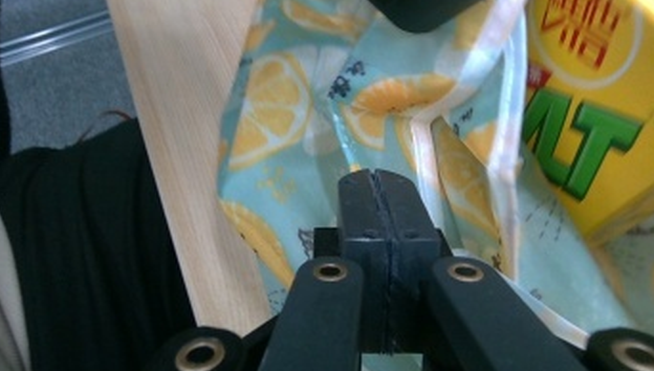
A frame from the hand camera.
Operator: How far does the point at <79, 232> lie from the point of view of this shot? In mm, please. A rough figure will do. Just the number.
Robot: 252
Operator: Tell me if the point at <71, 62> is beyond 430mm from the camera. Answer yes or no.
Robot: Yes
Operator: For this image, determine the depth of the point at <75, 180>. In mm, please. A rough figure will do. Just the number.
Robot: 267
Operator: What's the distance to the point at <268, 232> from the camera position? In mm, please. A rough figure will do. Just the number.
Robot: 155
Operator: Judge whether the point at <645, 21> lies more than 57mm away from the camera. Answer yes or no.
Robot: Yes
